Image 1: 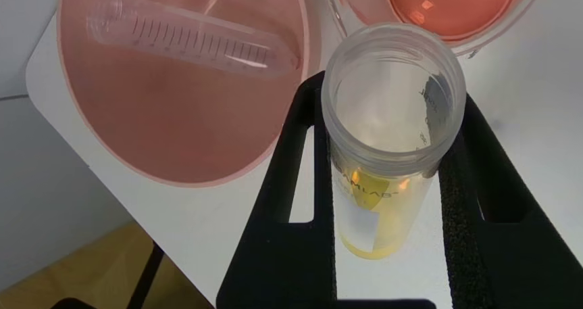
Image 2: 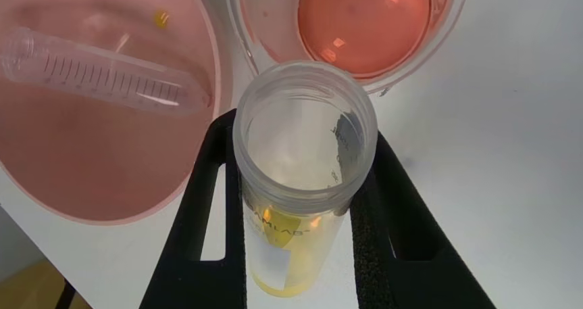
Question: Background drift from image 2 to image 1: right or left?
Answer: right

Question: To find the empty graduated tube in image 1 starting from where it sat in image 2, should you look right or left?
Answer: right

